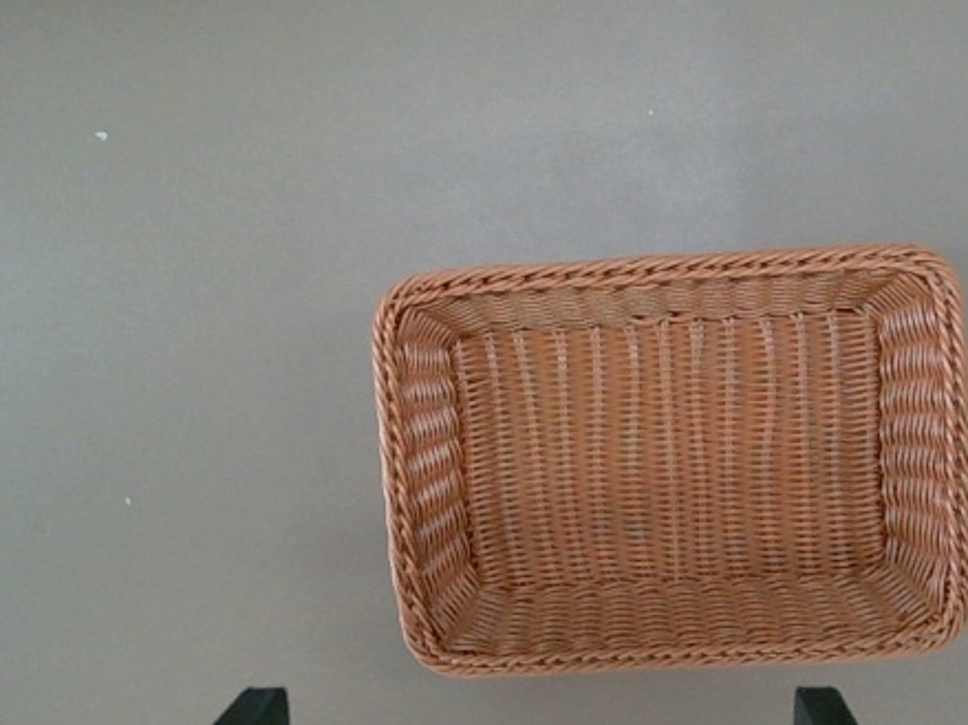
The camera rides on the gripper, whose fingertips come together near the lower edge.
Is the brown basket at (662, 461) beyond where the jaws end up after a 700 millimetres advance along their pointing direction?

no

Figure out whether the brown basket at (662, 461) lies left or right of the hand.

right

